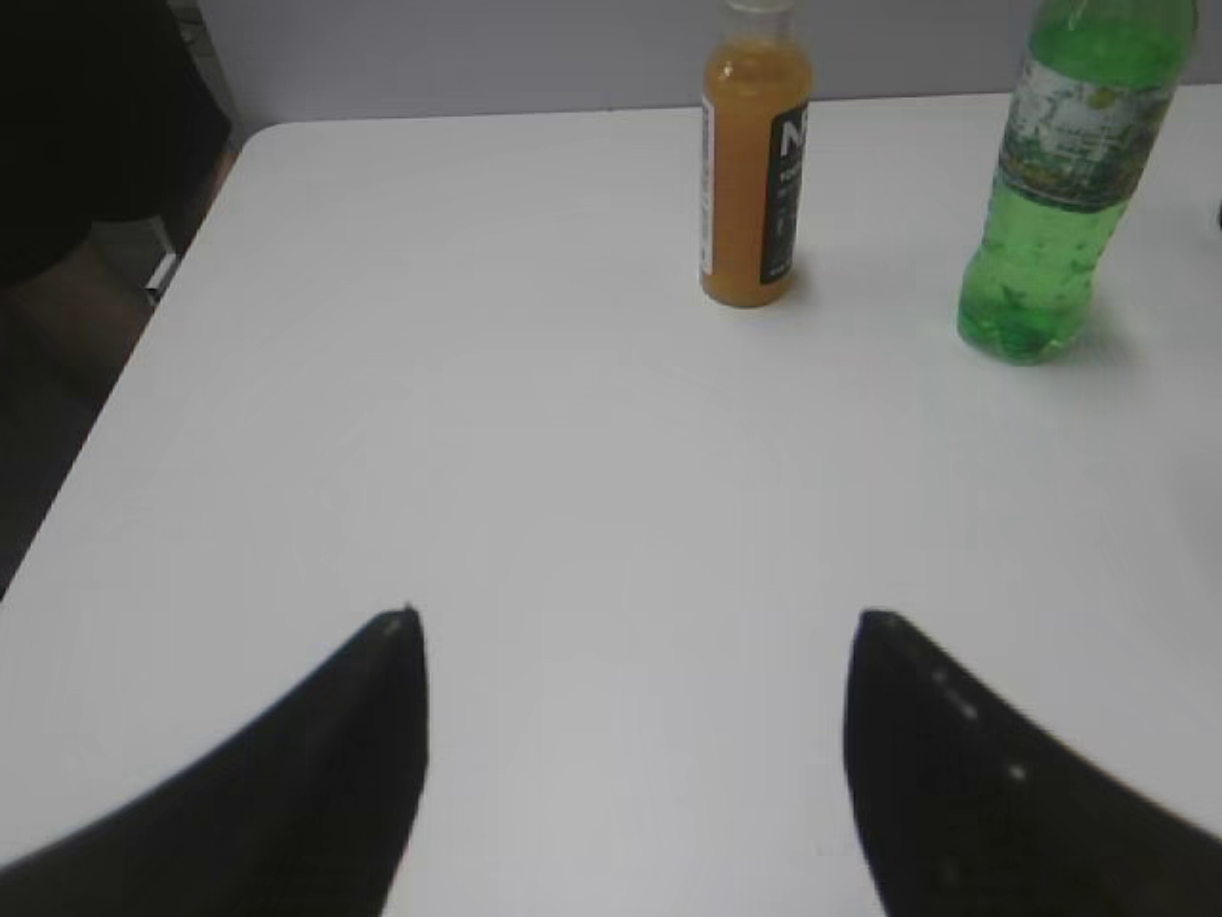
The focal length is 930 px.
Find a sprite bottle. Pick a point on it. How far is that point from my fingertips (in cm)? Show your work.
Where the fingertips would meet: at (633, 685), depth ≈ 12.0 cm
Sprite bottle: at (1104, 58), depth ≈ 34.4 cm
Ahead = object depth - fingertip depth = 34.4 - 12.0 = 22.4 cm
Right of the fingertips ≈ 17.5 cm
Down from the fingertips ≈ -16.9 cm
Straight-line distance = √(ahead² + right² + down²) = √(22.4² + 17.5² + (-16.9)²) = 33.1 cm
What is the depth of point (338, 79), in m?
0.616
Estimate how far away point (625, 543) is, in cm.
39.4
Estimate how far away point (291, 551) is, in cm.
39.2
